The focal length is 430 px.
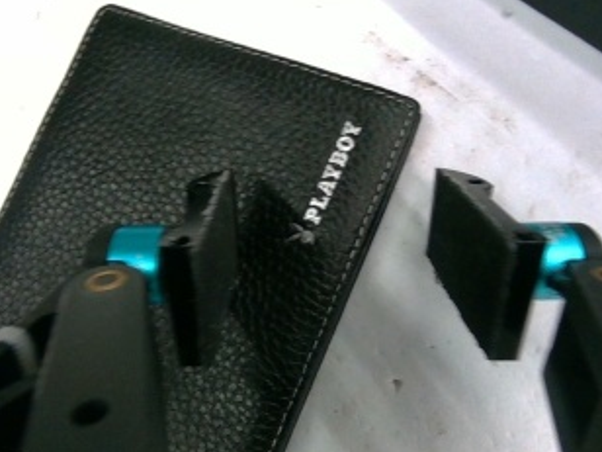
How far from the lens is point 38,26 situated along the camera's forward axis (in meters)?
0.149

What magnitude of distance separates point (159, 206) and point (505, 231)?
77 millimetres

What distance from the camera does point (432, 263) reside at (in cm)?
10.1

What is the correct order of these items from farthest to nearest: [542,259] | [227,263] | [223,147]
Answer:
[223,147]
[227,263]
[542,259]

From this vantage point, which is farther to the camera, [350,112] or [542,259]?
[350,112]

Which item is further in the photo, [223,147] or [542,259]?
[223,147]

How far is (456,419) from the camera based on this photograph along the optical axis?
0.096 m

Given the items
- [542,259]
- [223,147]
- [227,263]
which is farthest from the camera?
[223,147]

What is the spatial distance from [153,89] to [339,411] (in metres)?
0.098

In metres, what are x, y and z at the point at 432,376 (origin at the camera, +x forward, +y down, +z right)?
(0.098, 0.035, 0.031)

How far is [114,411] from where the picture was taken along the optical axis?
0.047m

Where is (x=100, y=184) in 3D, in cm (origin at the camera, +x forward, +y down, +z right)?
(11.1, -1.1, -5.3)

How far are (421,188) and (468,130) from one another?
0.74 inches

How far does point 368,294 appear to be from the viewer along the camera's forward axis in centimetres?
10.5

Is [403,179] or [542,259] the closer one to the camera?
[542,259]

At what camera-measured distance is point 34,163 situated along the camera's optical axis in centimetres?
12.0

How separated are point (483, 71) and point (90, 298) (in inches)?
4.07

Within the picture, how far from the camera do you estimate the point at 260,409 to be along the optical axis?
0.330 feet

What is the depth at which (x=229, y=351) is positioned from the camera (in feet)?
0.338

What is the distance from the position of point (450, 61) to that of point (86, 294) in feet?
0.331

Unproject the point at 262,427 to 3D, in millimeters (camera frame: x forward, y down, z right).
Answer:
(100, 48, -9)

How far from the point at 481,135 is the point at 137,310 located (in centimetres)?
8.9

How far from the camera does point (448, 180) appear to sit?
0.280ft
